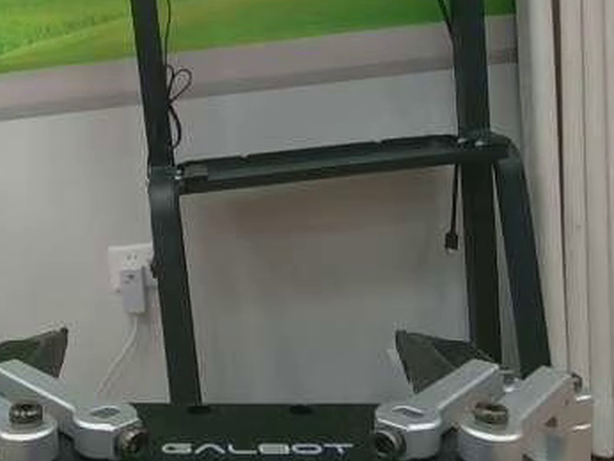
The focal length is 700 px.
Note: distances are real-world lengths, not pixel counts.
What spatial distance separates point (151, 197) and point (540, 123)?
2.095 ft

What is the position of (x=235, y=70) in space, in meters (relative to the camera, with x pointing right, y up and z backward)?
(-0.130, 0.290, -1.232)

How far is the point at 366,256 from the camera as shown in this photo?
4.385 ft

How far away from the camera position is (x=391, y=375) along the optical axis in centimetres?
139.4

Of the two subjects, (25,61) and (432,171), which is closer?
(25,61)

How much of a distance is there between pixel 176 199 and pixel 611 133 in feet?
2.31

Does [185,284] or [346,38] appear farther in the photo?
[346,38]

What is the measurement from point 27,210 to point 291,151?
0.51 meters

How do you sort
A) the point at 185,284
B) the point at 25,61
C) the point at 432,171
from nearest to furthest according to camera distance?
the point at 185,284, the point at 25,61, the point at 432,171

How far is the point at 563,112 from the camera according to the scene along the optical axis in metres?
1.17

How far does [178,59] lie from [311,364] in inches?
24.83

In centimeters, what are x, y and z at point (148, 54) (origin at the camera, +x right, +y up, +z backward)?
(-25.3, 28.3, -107.2)

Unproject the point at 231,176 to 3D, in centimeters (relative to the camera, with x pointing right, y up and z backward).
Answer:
(-10.7, 7.7, -97.6)

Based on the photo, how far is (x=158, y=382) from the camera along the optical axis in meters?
1.34

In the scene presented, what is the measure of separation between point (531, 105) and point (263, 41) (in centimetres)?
46.0

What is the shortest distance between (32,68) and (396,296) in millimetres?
799

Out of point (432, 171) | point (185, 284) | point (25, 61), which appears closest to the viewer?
point (185, 284)

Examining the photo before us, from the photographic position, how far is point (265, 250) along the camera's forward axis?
4.297 feet

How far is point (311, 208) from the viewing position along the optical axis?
1302 mm

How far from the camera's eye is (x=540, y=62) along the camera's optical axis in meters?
1.16

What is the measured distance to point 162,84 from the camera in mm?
1086

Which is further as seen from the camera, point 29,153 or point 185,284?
point 29,153

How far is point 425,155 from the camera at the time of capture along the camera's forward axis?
99.6 cm
